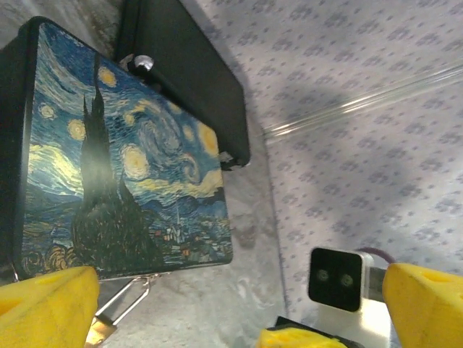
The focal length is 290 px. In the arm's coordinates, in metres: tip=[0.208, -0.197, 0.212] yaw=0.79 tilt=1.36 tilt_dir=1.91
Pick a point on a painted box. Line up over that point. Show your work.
Painted box: at (111, 183)
Spot straight below the gripper: (20, 311)
Offset right in the image ≈ 0.026 m
Offset up in the image ≈ 0.090 m
Image right, in the arm's axes = (cos(yaw), sin(yaw)) = (cos(0.79), sin(0.79)) = (0.704, 0.710)
Image up, in the arm's axes = (-sin(yaw), cos(yaw)) = (-0.710, 0.704)
Move = offset right * image right + offset up * image up = 0.026 * (0.704, 0.710) + 0.090 * (-0.710, 0.704) = (-0.046, 0.082) m
New position = tip + move = (0.208, -0.197) + (-0.046, 0.082) = (0.162, -0.115) m
Distance to move = sqrt((-0.046)^2 + 0.082^2) = 0.094 m
Lined up to begin with (within 0.02 m)? 0.094 >= 0.02, so no
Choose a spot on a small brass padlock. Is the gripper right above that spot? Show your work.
Small brass padlock: at (103, 326)
Spot straight below the gripper: (20, 311)
Offset right in the image ≈ 0.101 m
Offset up in the image ≈ 0.009 m, after correcting for the viewing angle (in raw pixels, the point is below the landing spot)
Image right, in the arm's axes = (cos(yaw), sin(yaw)) = (cos(0.79), sin(0.79)) = (0.704, 0.710)
Image up, in the arm's axes = (-sin(yaw), cos(yaw)) = (-0.710, 0.704)
Move = offset right * image right + offset up * image up = 0.101 * (0.704, 0.710) + 0.009 * (-0.710, 0.704) = (0.065, 0.078) m
New position = tip + move = (0.208, -0.197) + (0.065, 0.078) = (0.273, -0.119) m
Distance to move = sqrt(0.065^2 + 0.078^2) = 0.102 m
Lined up (within 0.02 m)? 0.102 >= 0.02, so no
